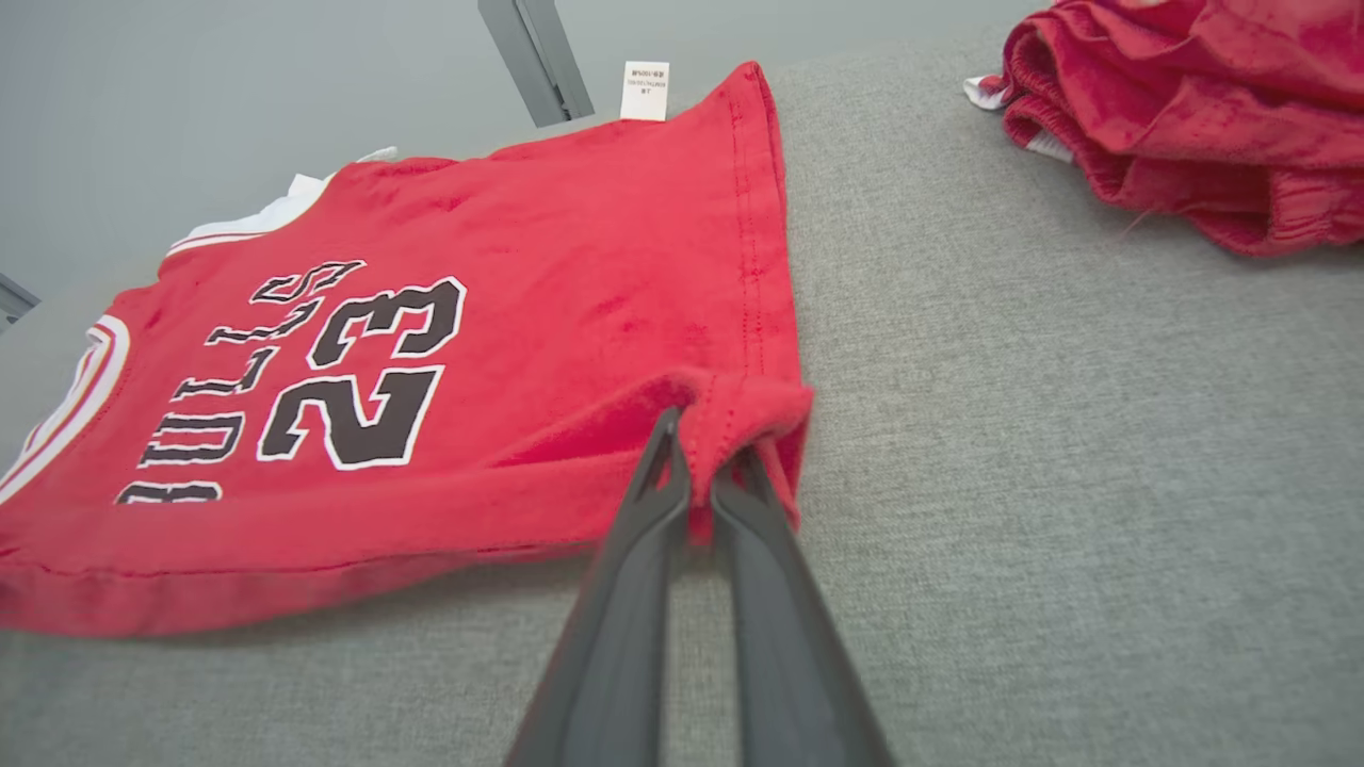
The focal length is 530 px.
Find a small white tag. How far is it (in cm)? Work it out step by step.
Position in the image: (646, 72)
Edges: (642, 119), (647, 61)
Apparent size = √((647 − 642)² + (119 − 61)²) = 58 px
Real size ≈ 3.1 cm
Distance from the camera = focal length × real size / apparent size = 530 × 3.1 / 58 = 28.3 cm
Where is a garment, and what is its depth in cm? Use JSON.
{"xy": [395, 363], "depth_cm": 21.9}
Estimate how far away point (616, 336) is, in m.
0.195
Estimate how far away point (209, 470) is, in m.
0.212
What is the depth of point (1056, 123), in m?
0.187
